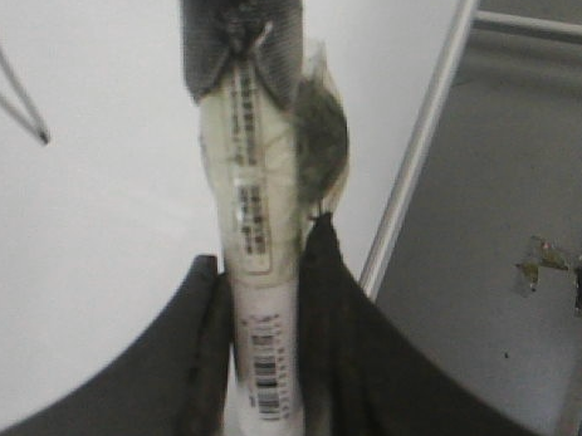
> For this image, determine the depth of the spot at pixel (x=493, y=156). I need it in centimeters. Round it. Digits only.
109
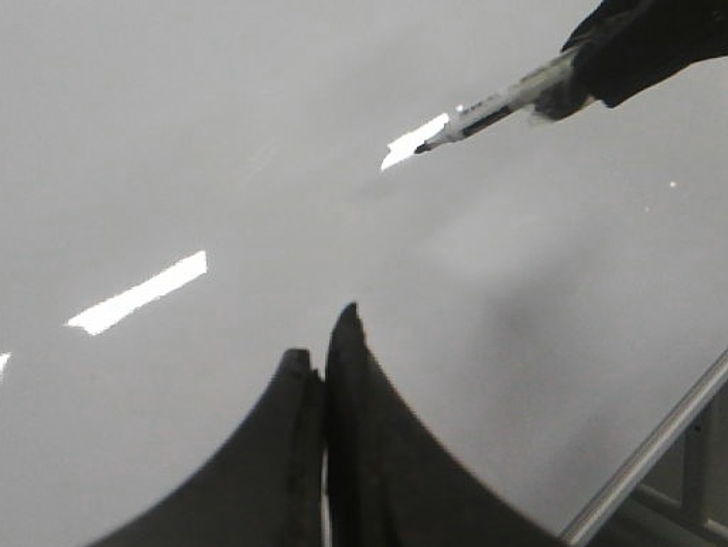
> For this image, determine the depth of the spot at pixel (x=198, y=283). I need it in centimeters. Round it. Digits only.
39
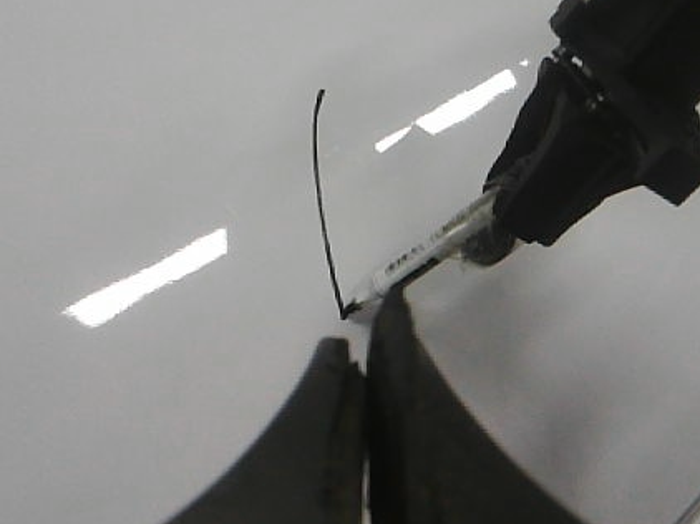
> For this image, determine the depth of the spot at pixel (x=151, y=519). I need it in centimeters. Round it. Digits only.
37
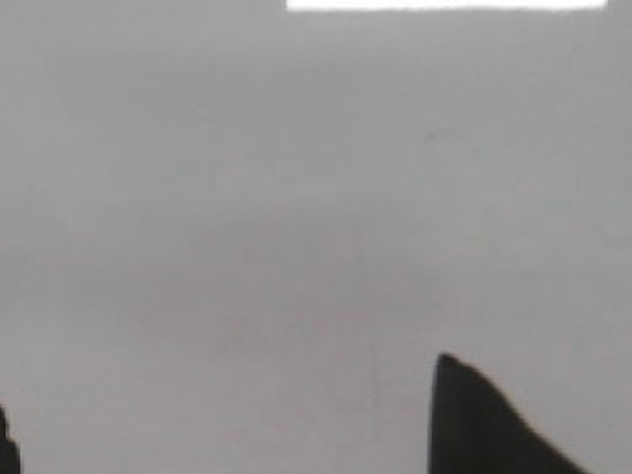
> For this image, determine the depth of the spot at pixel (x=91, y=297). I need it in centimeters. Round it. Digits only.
34
